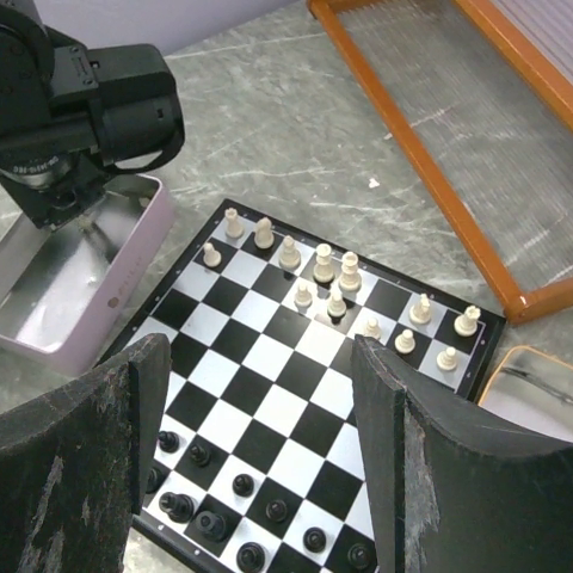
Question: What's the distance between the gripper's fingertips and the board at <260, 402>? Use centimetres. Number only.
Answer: 26.8

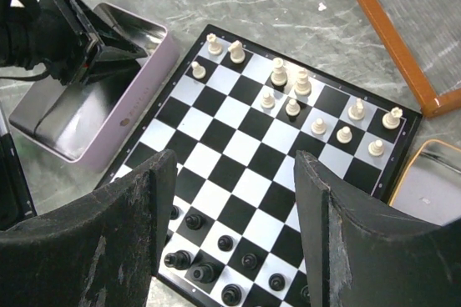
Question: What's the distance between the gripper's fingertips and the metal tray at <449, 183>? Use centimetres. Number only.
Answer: 31.5

